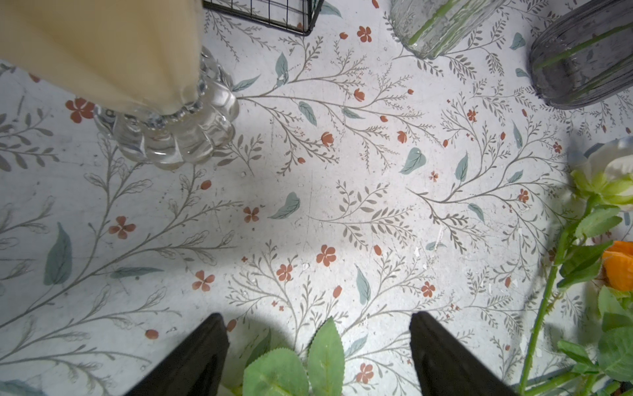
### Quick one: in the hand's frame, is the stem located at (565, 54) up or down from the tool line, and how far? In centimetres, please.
11.0 cm up

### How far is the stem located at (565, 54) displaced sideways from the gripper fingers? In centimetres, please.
27.6 cm right

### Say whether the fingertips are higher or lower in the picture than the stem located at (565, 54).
lower

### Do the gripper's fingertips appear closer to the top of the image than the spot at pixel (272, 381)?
yes

